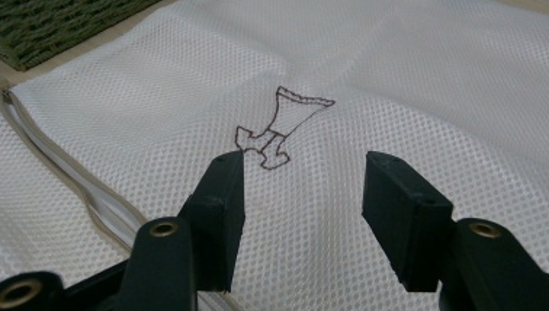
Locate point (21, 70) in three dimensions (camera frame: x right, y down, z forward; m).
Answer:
(-0.215, -0.072, 0.269)

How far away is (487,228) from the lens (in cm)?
6.8

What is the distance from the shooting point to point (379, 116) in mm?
217

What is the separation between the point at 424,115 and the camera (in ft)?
0.70

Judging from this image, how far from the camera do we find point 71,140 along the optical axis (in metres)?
0.21

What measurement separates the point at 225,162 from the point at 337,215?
0.11 metres

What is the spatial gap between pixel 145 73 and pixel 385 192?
0.779 feet

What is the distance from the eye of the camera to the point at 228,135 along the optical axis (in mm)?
216

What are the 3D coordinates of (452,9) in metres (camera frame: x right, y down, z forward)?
(0.185, -0.152, 0.324)

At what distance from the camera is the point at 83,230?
0.587ft

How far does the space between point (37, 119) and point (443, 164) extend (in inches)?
10.96

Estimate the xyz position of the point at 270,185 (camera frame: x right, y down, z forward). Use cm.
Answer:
(-0.2, 1.9, 19.7)

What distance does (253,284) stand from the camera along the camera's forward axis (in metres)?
0.16

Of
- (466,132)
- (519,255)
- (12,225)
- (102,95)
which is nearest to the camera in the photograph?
(519,255)

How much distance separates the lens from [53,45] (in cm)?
27.7

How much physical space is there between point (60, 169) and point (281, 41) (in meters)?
0.20

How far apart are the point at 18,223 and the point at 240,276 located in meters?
0.13

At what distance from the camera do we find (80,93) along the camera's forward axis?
0.25 meters

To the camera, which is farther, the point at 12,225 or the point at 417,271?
the point at 12,225

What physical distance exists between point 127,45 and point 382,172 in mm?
273

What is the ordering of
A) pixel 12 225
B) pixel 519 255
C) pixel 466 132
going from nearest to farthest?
pixel 519 255 < pixel 12 225 < pixel 466 132

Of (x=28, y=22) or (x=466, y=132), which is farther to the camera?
(x=28, y=22)

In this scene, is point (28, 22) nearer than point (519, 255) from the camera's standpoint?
No
